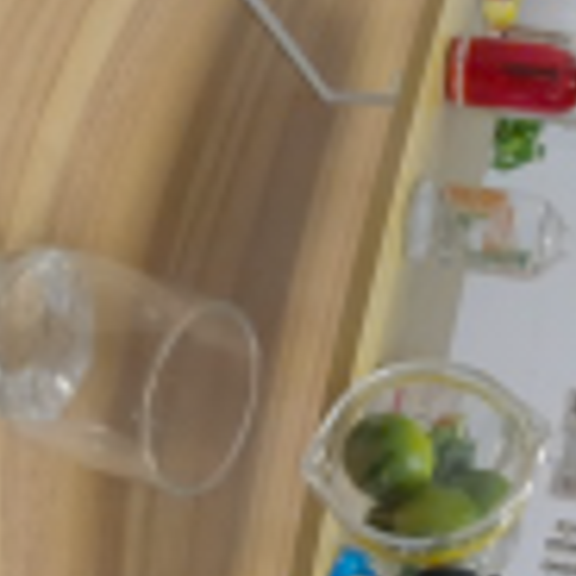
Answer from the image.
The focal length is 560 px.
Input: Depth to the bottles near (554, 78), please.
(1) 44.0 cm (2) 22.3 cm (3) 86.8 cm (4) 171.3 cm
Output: 2
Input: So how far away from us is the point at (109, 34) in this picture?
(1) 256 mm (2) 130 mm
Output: 1
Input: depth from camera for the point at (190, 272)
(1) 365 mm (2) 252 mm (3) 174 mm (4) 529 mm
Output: 1
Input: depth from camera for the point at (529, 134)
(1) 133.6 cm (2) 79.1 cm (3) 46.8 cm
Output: 1
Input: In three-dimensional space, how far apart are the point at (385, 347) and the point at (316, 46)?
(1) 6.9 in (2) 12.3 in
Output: 2
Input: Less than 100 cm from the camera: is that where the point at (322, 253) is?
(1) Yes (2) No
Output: 1
